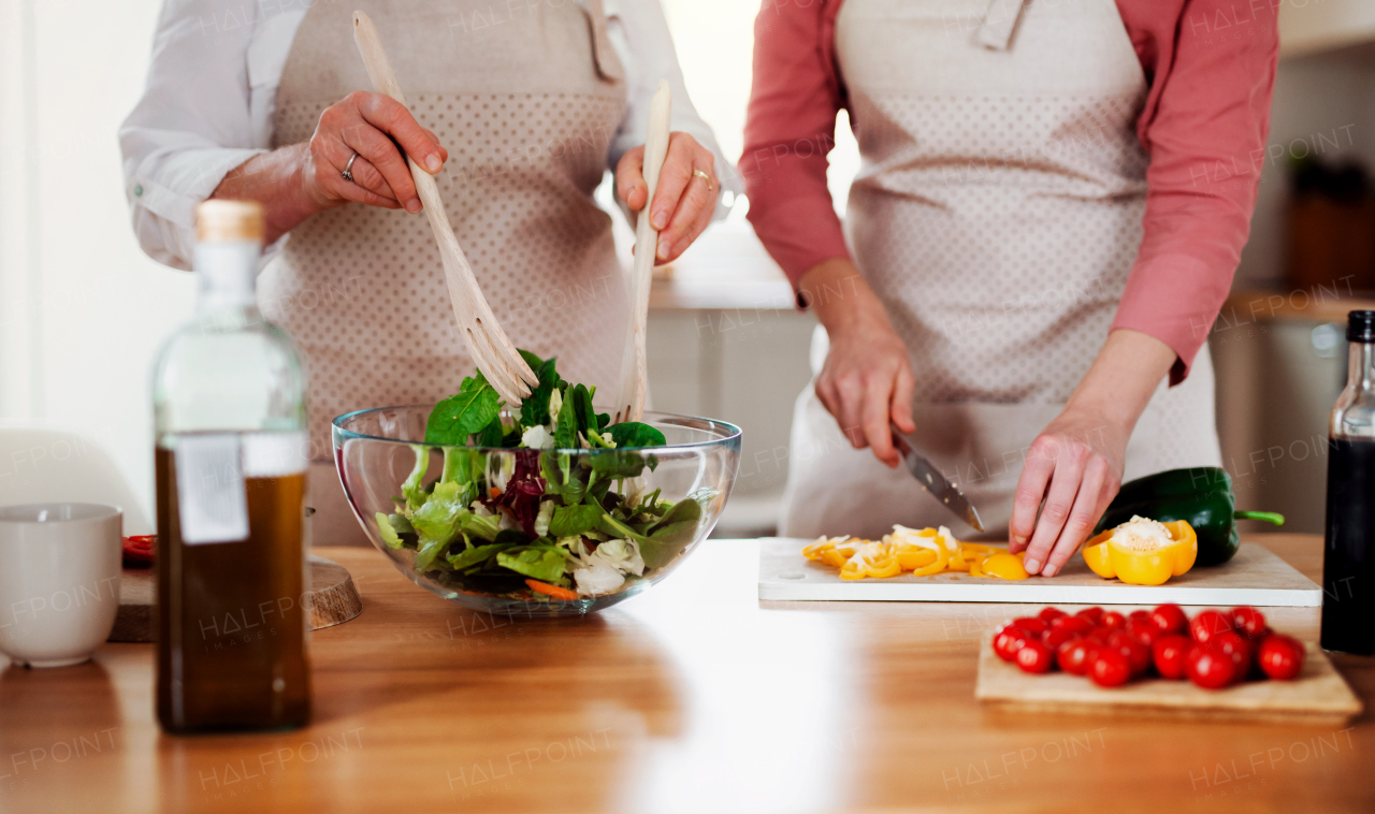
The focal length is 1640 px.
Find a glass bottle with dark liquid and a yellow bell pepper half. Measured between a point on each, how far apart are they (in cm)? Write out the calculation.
Glass bottle with dark liquid: pixel (231, 498), depth ≈ 77.6 cm
Yellow bell pepper half: pixel (1143, 562), depth ≈ 107.7 cm
Offset across the image ≈ 51.8 cm
Depth offset = 107.7 − 77.6 = 30.1 cm
Distance = √(offset across the image² + depth offset²) = √(51.8² + 30.1²) = 59.9 cm
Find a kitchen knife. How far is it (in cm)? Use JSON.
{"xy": [936, 481], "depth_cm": 124.1}
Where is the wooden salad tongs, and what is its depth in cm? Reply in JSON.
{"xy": [450, 250], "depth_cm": 98.4}
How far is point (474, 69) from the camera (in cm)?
132.4
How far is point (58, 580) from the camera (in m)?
0.892
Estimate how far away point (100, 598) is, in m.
0.910
